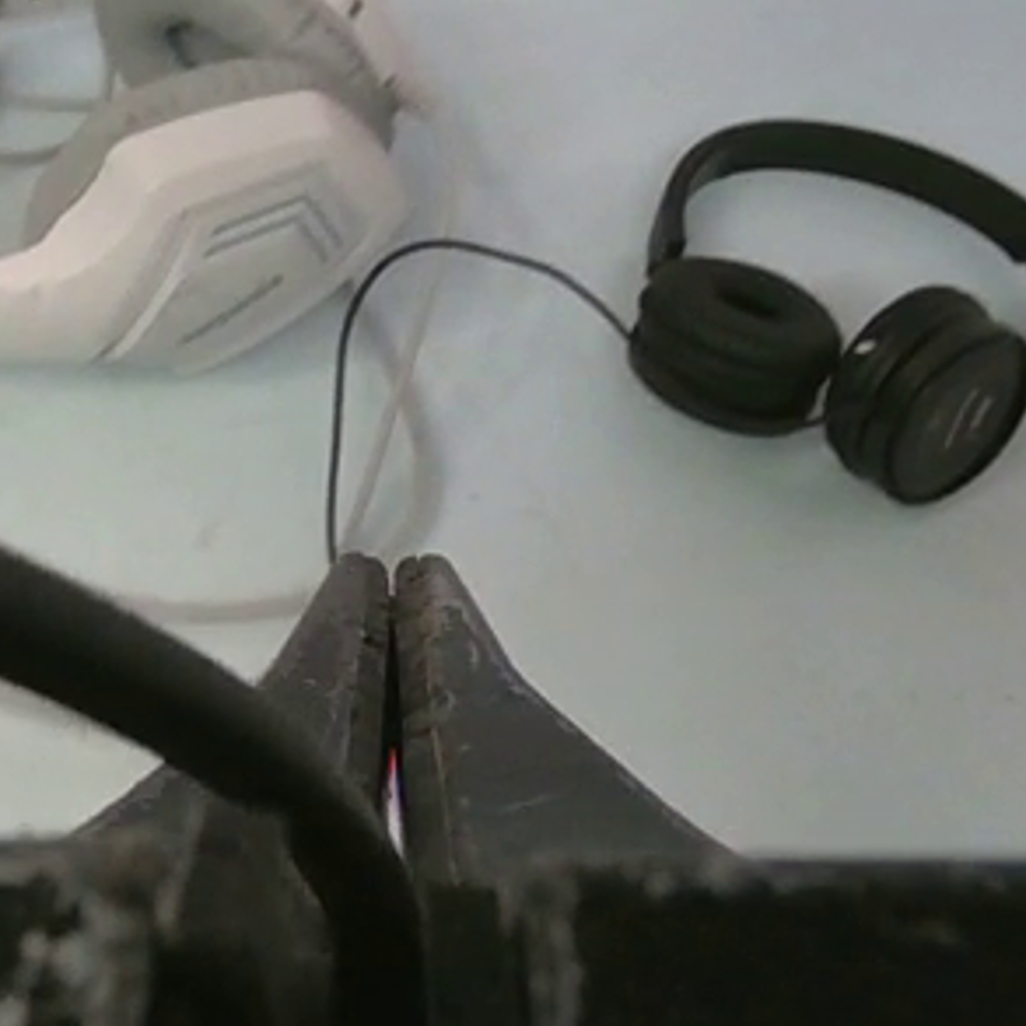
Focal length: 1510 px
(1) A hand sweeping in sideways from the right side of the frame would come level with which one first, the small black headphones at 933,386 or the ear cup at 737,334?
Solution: the small black headphones
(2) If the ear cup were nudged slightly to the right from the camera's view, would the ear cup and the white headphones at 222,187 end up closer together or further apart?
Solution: further apart
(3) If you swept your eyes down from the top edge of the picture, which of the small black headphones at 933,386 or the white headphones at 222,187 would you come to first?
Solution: the white headphones
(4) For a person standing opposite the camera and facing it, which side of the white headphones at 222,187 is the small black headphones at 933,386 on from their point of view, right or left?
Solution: left
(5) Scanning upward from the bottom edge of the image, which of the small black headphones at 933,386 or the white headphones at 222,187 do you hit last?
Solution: the white headphones
